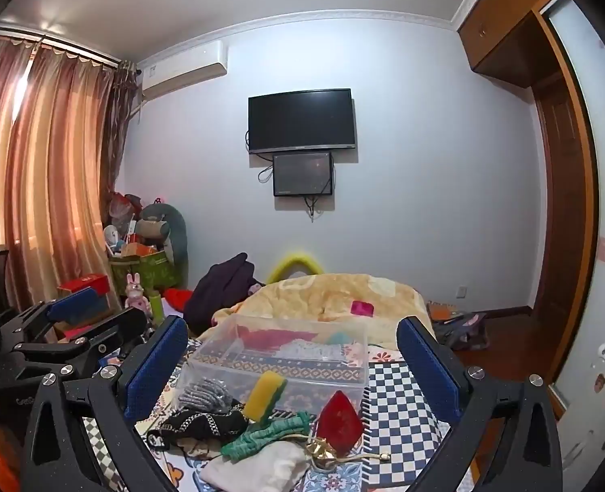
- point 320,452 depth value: 207mm
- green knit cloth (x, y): 266,436
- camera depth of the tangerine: tangerine not visible
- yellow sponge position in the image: 264,396
